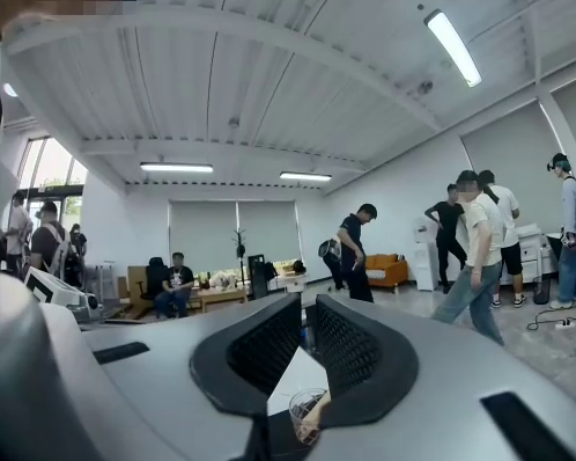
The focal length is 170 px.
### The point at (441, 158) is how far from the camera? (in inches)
89.9

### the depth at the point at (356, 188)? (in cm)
429.1

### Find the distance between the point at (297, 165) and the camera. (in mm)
3750

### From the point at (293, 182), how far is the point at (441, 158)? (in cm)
367.4

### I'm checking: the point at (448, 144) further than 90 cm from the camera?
Yes.

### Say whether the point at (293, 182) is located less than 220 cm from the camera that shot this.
No.

